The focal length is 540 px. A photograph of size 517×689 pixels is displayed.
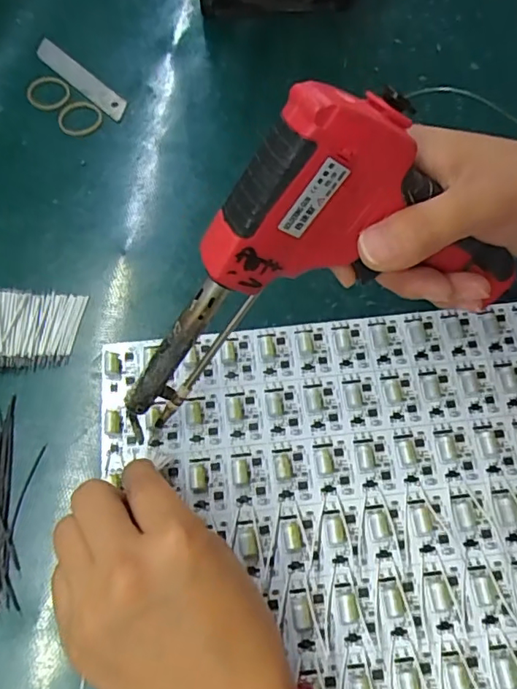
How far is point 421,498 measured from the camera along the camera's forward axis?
285 mm

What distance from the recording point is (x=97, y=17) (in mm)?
430

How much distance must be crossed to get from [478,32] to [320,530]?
0.406m

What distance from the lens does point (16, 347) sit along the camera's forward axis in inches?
12.21

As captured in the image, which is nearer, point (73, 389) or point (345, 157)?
point (345, 157)

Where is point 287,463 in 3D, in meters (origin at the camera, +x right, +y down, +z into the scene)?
(0.015, 0.063, 0.285)

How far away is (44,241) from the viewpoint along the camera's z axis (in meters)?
0.346

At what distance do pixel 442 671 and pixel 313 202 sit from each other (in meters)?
0.224

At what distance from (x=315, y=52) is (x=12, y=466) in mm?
362

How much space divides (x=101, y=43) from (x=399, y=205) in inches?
12.62

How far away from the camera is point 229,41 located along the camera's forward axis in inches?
16.58

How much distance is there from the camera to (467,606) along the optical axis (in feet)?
0.867

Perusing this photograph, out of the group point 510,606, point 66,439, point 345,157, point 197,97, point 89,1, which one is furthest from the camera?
point 89,1

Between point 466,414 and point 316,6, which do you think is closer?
point 466,414

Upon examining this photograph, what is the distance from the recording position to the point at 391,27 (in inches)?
17.05

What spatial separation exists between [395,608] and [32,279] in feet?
0.906

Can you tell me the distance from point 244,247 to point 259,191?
0.073 ft

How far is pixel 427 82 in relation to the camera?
1.345ft

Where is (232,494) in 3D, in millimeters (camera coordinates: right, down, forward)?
(-14, 80, 286)

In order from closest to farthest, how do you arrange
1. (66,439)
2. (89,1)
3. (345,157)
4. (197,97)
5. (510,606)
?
1. (345,157)
2. (510,606)
3. (66,439)
4. (197,97)
5. (89,1)

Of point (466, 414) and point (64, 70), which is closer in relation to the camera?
point (466, 414)

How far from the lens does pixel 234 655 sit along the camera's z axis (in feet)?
0.652

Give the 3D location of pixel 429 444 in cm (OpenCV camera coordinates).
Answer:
(9.4, 5.5, 29.7)
